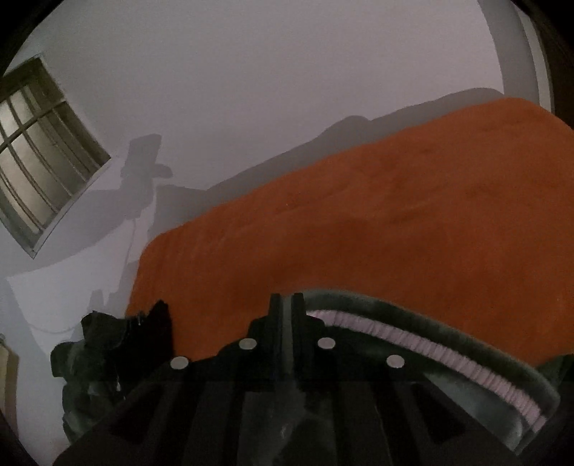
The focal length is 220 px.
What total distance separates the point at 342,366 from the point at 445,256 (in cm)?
23.8

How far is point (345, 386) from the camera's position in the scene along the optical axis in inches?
2.36

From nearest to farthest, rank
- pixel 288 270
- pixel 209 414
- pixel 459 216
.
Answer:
1. pixel 209 414
2. pixel 459 216
3. pixel 288 270

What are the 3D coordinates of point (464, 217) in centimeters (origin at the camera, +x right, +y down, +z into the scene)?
(25.1, -3.3, 23.2)

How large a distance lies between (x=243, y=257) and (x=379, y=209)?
0.258 metres

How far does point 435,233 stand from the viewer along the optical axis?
0.246 meters

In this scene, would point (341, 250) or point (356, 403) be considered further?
point (341, 250)

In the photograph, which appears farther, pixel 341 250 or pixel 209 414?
pixel 341 250

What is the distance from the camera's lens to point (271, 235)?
405mm

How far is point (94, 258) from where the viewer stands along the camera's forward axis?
0.593 metres

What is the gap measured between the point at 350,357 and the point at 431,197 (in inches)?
12.00

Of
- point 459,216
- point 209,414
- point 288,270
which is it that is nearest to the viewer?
point 209,414

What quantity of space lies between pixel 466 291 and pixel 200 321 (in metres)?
0.439

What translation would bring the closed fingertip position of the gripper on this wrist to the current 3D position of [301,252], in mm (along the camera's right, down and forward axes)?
(26, -18, 222)

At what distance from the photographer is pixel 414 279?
0.233 m

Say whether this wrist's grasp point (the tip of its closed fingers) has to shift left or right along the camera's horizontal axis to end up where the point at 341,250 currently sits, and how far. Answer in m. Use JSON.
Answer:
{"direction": "right", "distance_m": 0.082}

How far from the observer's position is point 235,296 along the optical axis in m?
0.377

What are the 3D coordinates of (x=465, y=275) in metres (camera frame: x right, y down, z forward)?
(0.217, 0.041, 0.197)

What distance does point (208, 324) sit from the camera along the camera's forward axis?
0.375 meters

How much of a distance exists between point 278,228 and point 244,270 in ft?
0.326

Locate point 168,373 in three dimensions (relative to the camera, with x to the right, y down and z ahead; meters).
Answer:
(-0.042, 0.049, 0.062)

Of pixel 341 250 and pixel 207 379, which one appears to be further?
pixel 341 250

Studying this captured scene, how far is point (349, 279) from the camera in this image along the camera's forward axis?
0.282m

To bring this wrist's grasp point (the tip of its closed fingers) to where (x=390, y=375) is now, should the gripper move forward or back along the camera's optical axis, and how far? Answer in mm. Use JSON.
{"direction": "back", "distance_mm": 68}

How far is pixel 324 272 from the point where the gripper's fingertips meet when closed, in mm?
190

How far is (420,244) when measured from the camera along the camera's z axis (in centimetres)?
25.0

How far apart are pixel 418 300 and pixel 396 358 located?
189 millimetres
